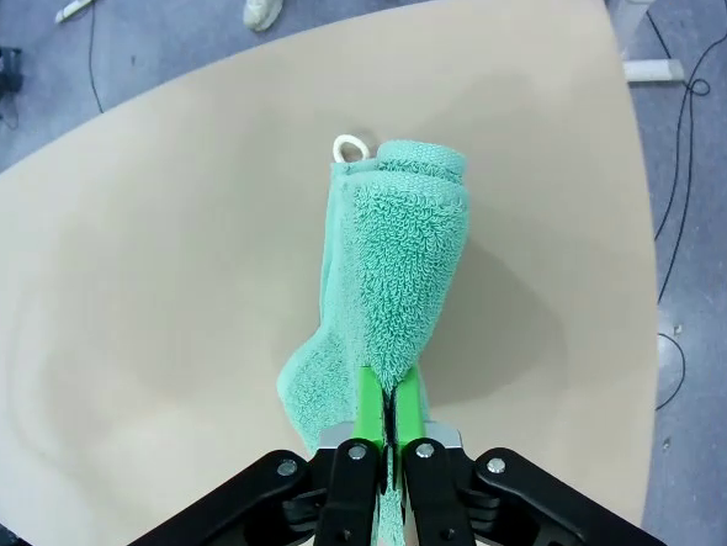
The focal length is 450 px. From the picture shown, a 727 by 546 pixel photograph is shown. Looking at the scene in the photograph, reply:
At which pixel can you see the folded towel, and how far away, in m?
(398, 273), 0.139 m

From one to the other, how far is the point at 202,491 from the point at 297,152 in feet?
1.015

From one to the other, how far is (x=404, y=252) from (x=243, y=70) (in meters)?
0.264

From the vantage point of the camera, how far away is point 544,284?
0.267 metres

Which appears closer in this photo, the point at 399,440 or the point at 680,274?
the point at 399,440

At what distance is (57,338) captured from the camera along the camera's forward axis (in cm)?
41.6

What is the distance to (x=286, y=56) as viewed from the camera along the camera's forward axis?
31.1 cm

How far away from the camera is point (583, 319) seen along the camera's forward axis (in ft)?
0.855

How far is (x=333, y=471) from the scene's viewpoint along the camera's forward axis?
0.306 feet

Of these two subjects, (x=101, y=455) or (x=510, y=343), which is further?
(x=101, y=455)

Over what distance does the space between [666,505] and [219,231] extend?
1.414m

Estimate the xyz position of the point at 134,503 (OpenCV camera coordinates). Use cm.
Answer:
(-25.0, 24.9, 39.8)

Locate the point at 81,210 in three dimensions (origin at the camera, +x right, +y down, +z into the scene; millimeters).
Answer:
(-285, -64, 388)

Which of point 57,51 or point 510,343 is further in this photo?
point 57,51

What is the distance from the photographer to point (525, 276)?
10.65 inches

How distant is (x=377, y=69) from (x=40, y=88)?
2216 millimetres

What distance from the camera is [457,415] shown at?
289mm

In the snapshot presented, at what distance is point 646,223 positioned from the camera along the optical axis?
0.804 ft
